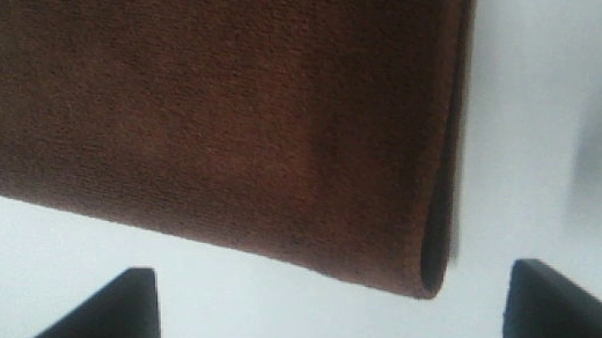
fingertips—the towel near 213,72 distance? Use m.
0.085 m

